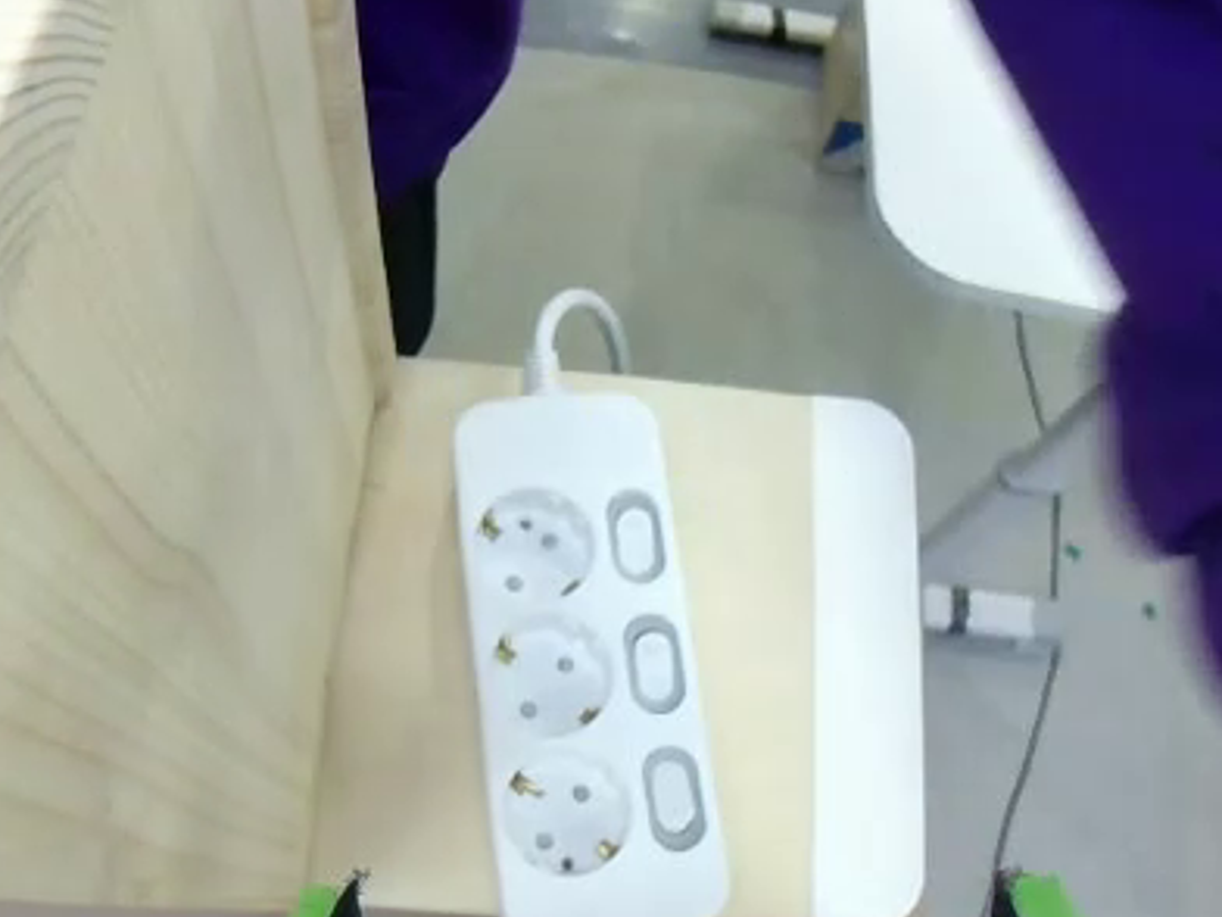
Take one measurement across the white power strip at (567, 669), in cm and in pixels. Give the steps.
True size: about 6.7 cm
Edges: (477, 679), (694, 655)
Size in pixels = sqrt((694 - 477)^2 + (679 - 655)^2) = 218 px
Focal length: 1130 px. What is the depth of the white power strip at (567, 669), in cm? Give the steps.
Depth = focal length * true size / size in pixels = 1130 * 6.7 / 218 = 34.7 cm
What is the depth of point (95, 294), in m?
0.132
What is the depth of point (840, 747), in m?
0.390
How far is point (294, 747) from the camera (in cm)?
32.4
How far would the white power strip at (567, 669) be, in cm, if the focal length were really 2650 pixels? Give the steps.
Depth = focal length * true size / size in pixels = 2650 * 6.7 / 218 = 81.4 cm
